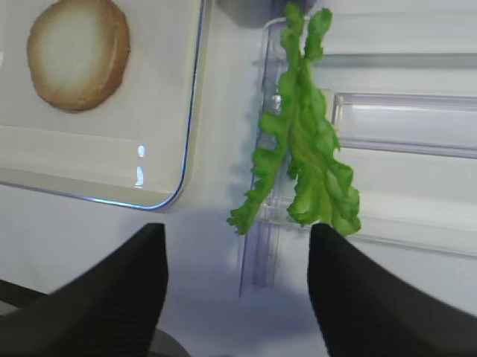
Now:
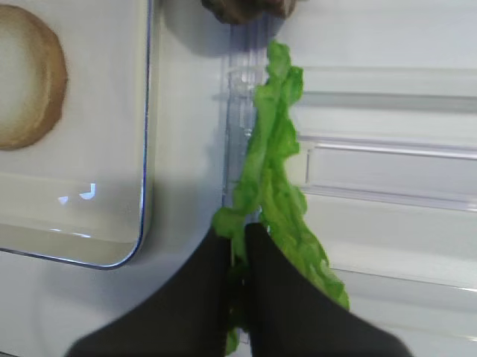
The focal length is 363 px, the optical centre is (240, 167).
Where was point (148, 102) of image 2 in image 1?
[197, 67]
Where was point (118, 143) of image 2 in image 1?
[168, 105]
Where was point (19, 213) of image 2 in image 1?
[80, 169]
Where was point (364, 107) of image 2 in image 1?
[390, 66]
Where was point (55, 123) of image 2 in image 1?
[117, 89]
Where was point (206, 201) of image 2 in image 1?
[243, 156]
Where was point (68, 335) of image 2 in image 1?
hidden
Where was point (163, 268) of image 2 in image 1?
[202, 217]
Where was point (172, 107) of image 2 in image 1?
[217, 73]
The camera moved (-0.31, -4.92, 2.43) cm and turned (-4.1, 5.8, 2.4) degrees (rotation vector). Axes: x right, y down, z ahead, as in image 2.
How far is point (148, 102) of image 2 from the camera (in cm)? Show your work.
In image 1: (197, 67)
Lens distortion: small
With the camera's turn undone = (197, 67) rotated by (4.1, -5.8, -2.4) degrees = (153, 39)
Parallax in y = 39 − 102 = -63 px
Pixels from centre = 39 − 167 = -128 px
Depth = (focal length × move down − pixels from centre × move ahead) ÷ parallax = (363 × (-4.92) − (-128) × 2.43) ÷ (-63) = (-1785.96 − (-311.04)) ÷ (-63) = -1474.92 ÷ (-63) = 23.4 cm
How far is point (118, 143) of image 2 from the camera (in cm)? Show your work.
In image 1: (168, 105)
Lens distortion: small
With the camera's turn undone = (168, 105) rotated by (4.1, -5.8, -2.4) degrees = (124, 80)
Parallax in y = 80 − 143 = -63 px
Pixels from centre = 80 − 167 = -87 px
Depth = (focal length × move down − pixels from centre × move ahead) ÷ parallax = (363 × (-4.92) − (-87) × 2.43) ÷ (-63) = (-1785.96 − (-211.41)) ÷ (-63) = -1574.55 ÷ (-63) = 25.0 cm
